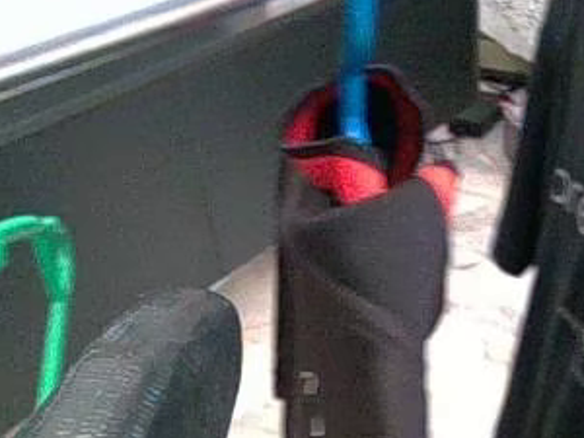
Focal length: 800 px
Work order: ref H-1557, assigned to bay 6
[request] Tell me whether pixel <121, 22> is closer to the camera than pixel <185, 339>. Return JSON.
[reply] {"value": false}
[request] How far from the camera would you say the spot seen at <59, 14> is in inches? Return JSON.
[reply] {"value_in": 6.6}
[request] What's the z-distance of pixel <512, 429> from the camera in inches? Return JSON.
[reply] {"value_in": 26.1}
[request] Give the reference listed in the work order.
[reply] H-1557
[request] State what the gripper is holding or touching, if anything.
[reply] The visible dark ribbed finger doesn't appear to be holding anything.
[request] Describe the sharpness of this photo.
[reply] Blurry and low resolution
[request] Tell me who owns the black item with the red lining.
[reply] Can't tell from the photo
